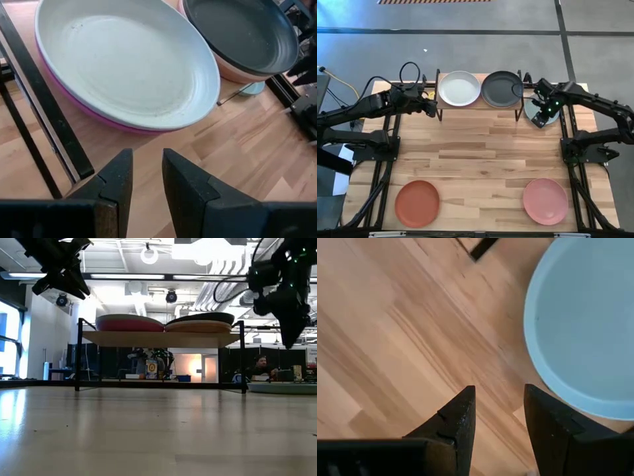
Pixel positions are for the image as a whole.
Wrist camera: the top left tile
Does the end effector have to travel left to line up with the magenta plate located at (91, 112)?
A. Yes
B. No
A.
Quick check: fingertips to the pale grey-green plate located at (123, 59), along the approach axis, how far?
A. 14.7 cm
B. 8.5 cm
A.
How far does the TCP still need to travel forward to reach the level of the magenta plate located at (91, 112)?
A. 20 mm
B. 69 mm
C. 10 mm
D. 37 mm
B.
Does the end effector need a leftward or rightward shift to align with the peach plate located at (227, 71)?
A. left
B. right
B.
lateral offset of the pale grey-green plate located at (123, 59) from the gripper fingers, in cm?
left 1.8 cm
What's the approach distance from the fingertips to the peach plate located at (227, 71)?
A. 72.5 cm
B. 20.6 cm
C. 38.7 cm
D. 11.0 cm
B.
